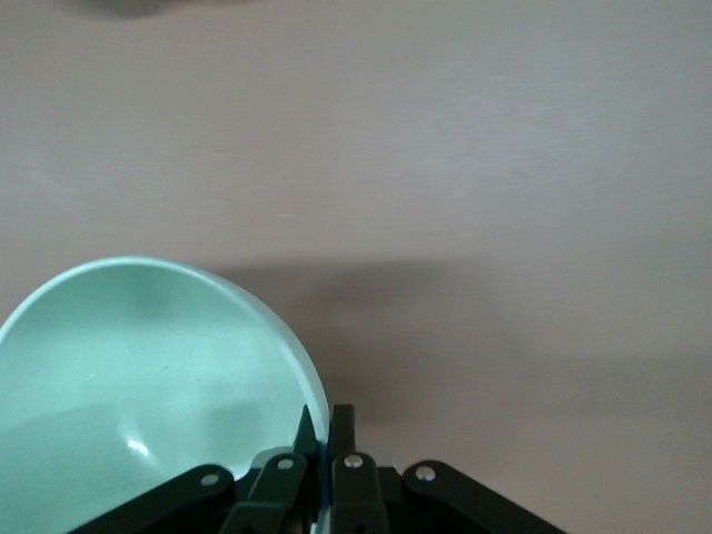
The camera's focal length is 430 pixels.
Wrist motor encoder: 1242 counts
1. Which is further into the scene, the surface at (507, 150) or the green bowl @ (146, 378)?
the surface at (507, 150)
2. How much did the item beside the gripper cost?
I can't tell its price from the photo.
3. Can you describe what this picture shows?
A black gripper reaches in from the bottom and pinches the rim of a pale green bowl at the lower left. Behind it is a plain, greyish-beige surface with soft shadows on it. The rest of the view is mostly empty.
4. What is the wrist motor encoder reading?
1242 counts.
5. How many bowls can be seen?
Just one.
